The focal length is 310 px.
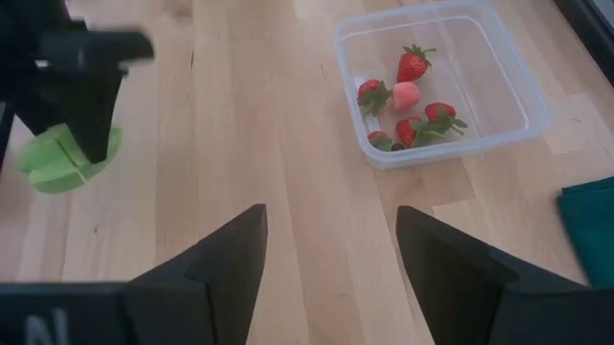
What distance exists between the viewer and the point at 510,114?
0.296 meters

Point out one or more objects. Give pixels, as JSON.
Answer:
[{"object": "clear tupperware box", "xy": [441, 78]}]

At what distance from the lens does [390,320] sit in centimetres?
27.1

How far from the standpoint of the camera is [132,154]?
35.6cm

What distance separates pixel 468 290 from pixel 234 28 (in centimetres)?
43.8

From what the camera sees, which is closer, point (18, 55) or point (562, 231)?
point (18, 55)

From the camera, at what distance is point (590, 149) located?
31.8 cm

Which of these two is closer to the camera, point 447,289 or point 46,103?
point 447,289

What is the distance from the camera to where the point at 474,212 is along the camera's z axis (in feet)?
0.995

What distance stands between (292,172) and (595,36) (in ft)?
1.257

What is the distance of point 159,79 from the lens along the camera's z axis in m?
0.397

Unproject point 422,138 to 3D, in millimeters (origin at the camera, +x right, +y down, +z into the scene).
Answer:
(120, -35, 319)

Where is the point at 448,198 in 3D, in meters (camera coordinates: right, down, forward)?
(0.143, 0.026, 0.310)

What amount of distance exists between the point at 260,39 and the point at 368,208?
26.4cm

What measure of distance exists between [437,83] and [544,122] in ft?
0.426

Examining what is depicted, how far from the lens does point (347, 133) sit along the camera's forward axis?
0.347 m

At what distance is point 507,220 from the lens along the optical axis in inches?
11.72
